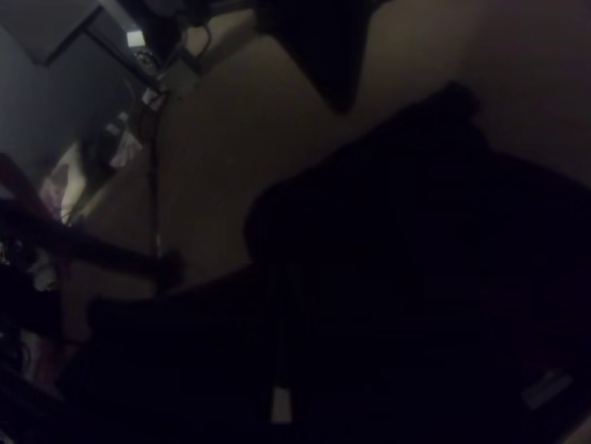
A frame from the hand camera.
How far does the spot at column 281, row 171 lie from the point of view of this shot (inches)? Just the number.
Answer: 11.6
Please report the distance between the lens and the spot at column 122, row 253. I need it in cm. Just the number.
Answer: 25.7
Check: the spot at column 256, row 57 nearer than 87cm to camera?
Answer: yes
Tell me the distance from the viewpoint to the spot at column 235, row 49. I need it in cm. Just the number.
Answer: 41.2
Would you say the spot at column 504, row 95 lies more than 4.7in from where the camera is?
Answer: yes
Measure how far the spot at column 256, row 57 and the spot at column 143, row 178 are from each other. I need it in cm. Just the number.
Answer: 26.7
